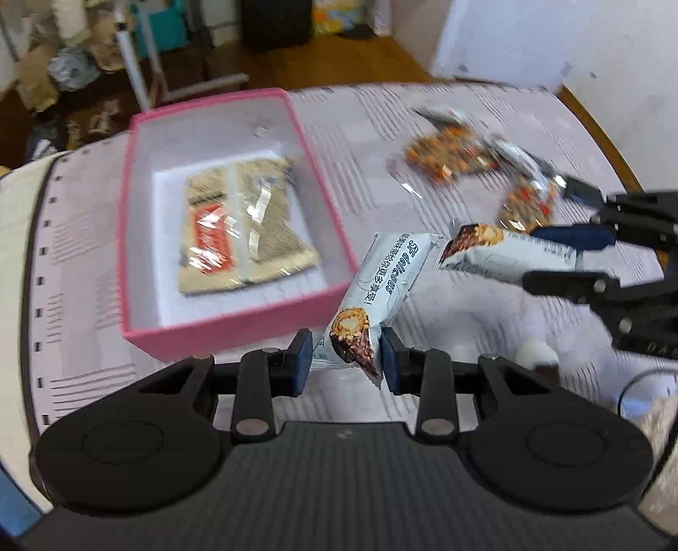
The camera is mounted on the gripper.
What's the camera's distance to the striped cloth @ (348, 127)? Tell me briefly.
Answer:
The striped cloth @ (348, 127) is at a depth of 0.487 m.
In terms of distance from the camera, by what margin does the point at (504, 78) exceed the pink box @ (314, 170)? Use a full sentence.
Answer:
Relative to the pink box @ (314, 170), the point at (504, 78) is further back by 1.076 m.
What distance is there between the pink box @ (314, 170) and the striped cloth @ (348, 127)? Use a full sentence.
Answer:
The Euclidean distance from the pink box @ (314, 170) to the striped cloth @ (348, 127) measures 0.210 m.
What is the distance between the camera and the point at (201, 316)? Use a full sentence.
Answer:
The z-distance from the camera to the point at (201, 316) is 0.326 m.
what's the gap in depth from the point at (174, 184) to the point at (527, 46)
Use a full sentence.
Answer:
In this image, the point at (527, 46) is behind the point at (174, 184) by roughly 0.789 m.
what is distance of the point at (572, 270) to the camera
Use a full sentence.
Answer:
The image puts the point at (572, 270) at a depth of 0.157 m.
What's the spatial distance between the point at (504, 78) and the point at (527, 46)? Use a full sentence.
Answer:
The segment joining the point at (504, 78) and the point at (527, 46) has a length of 0.259 m.
How far does the point at (331, 12) lie from the point of view of this shot? Use a full sentence.
Answer:
The z-distance from the camera to the point at (331, 12) is 1.307 m.
